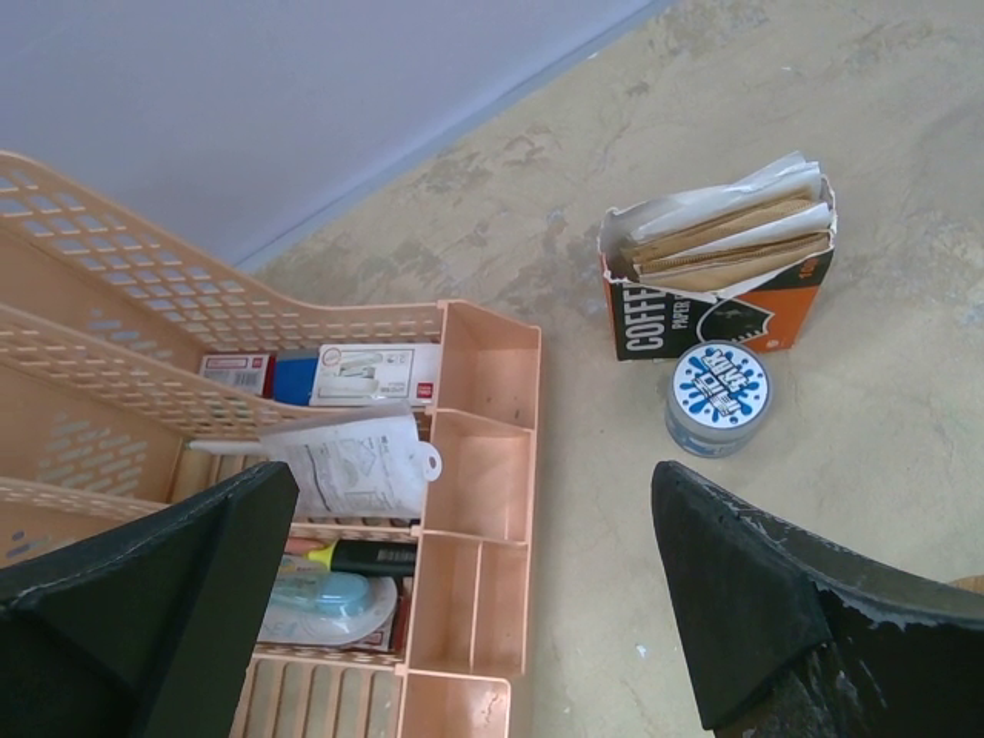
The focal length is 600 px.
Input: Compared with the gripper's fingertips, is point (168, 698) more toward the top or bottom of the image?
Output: Bottom
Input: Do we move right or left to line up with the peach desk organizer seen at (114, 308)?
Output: Left
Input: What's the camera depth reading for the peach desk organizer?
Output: 452 millimetres
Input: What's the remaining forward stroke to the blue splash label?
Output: 180 millimetres
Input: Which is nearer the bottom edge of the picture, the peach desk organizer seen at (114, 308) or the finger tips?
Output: The finger tips
